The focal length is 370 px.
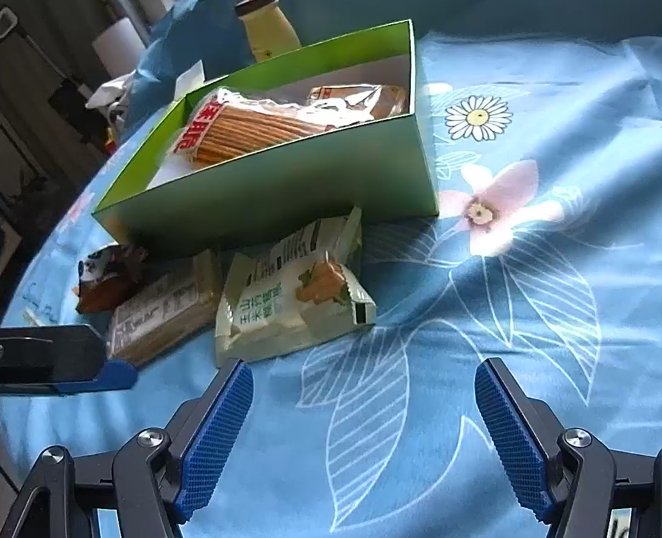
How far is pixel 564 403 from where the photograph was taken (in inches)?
4.77

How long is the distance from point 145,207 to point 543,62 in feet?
1.265

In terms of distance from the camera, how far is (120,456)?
0.219 feet

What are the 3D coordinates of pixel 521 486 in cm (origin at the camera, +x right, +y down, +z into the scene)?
(4.2, 5.0, 6.7)

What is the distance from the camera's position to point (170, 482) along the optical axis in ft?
0.214

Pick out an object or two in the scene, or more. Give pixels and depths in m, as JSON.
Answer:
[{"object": "bottle", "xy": [268, 29], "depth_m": 0.429}, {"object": "light blue cloth", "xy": [640, 274], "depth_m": 0.139}, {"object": "green box", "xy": [278, 189], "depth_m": 0.221}, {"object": "blue floral cloth", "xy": [640, 226], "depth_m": 0.153}]

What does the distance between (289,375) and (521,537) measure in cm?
13.1

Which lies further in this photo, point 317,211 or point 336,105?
point 336,105

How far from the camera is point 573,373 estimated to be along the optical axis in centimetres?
12.7

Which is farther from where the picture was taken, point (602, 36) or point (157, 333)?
point (602, 36)

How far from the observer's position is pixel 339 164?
0.200 meters

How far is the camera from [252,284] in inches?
8.50

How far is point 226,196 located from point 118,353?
132mm

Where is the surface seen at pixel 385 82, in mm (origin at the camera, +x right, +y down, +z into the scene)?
(51, -186, 338)

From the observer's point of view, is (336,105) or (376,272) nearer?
(376,272)

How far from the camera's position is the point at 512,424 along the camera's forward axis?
0.079 m

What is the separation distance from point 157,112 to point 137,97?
0.333 feet

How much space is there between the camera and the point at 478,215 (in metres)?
0.202
